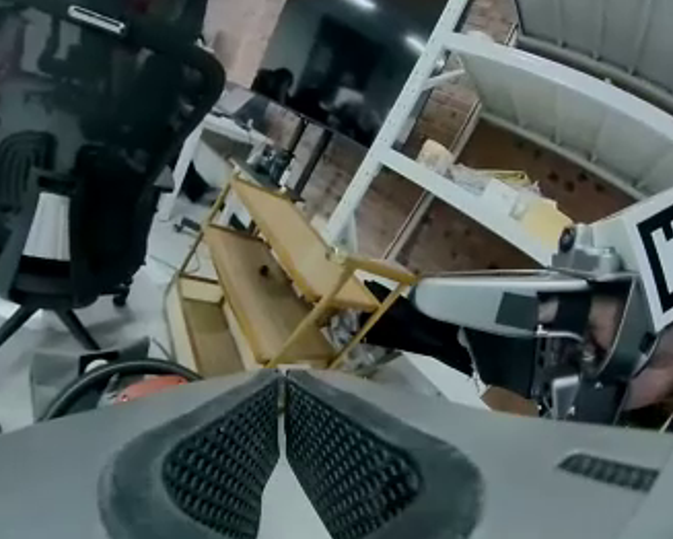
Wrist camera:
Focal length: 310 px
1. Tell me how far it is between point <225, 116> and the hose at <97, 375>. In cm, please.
186.8 cm
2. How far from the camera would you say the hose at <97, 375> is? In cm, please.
48.1 cm
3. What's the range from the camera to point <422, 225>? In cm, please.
156.2 cm
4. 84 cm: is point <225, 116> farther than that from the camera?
yes
